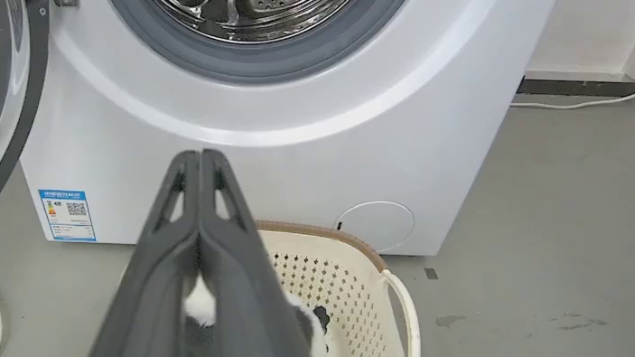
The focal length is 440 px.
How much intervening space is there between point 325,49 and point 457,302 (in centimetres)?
44.3

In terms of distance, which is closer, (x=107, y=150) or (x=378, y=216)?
(x=107, y=150)

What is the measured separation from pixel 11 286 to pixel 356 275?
1.647 feet

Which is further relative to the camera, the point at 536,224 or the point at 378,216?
the point at 536,224

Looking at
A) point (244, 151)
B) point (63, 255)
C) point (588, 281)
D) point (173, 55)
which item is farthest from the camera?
point (588, 281)

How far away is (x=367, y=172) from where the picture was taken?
1.998ft

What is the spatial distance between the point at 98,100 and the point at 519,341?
653mm

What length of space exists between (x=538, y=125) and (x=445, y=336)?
66.3 centimetres

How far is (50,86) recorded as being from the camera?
0.46 metres

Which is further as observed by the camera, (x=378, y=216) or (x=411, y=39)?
(x=378, y=216)

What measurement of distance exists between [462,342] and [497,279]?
5.54 inches

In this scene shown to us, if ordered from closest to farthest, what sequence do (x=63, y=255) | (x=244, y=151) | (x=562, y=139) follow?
(x=244, y=151), (x=63, y=255), (x=562, y=139)

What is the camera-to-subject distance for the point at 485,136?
59.0 centimetres

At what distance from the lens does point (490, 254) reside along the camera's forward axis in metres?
0.82

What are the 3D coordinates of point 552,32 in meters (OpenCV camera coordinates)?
(0.537, -0.341, 1.134)

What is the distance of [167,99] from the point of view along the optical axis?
0.51m

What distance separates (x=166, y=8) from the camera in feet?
1.53

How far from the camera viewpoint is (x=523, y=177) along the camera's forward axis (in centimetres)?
98.4

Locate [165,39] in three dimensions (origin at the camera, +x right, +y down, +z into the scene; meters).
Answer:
(-0.168, -0.156, 0.465)

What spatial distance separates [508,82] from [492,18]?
85 mm

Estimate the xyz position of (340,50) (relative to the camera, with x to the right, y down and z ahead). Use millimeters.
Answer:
(25, -144, 506)

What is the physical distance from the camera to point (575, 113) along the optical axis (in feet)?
3.94

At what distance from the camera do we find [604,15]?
3.696 ft
